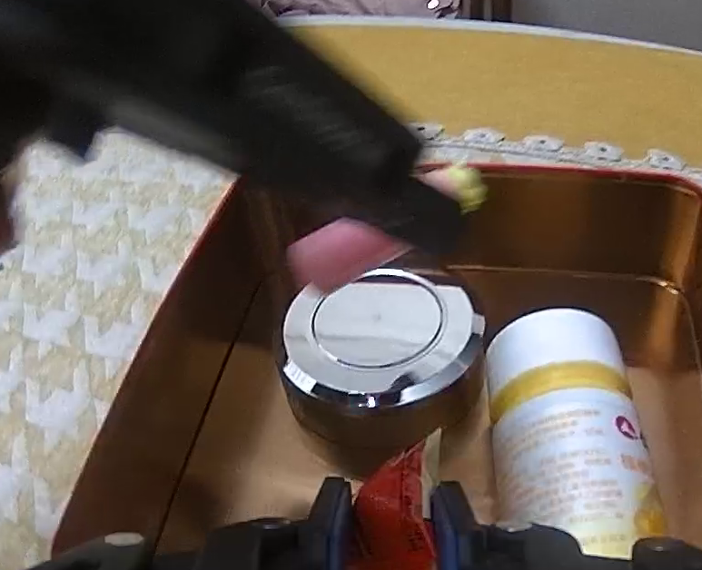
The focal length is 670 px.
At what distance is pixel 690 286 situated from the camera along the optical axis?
24.0 cm

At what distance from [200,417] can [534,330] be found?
0.401 ft

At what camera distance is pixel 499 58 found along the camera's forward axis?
45.9 cm

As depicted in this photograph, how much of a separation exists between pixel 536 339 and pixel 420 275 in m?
0.067

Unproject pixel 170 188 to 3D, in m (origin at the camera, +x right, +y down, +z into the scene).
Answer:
(-0.107, -0.058, 0.391)

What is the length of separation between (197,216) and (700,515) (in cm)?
28.6

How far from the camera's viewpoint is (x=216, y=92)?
0.264 ft

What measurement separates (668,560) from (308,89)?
0.263ft

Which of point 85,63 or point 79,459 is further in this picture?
point 79,459

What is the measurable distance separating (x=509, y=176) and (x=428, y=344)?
7.4 centimetres

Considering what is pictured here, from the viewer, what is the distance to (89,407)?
0.893ft

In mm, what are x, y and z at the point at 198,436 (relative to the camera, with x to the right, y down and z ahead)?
(-56, 54, 237)

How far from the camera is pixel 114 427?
18.4 cm

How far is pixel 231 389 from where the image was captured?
255mm

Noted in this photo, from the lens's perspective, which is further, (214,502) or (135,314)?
(135,314)

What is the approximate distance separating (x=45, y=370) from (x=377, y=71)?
0.304m

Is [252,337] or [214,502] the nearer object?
[214,502]

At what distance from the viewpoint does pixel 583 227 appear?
0.842 ft

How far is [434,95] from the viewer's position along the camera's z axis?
42.7 centimetres

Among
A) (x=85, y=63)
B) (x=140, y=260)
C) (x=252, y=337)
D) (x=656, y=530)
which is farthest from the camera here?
(x=140, y=260)

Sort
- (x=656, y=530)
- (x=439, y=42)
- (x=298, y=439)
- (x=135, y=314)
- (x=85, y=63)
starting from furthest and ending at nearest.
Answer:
(x=439, y=42)
(x=135, y=314)
(x=298, y=439)
(x=656, y=530)
(x=85, y=63)

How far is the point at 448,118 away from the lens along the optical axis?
1.328ft

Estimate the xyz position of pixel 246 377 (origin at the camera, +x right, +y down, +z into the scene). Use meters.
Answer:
(-0.041, 0.036, 0.262)
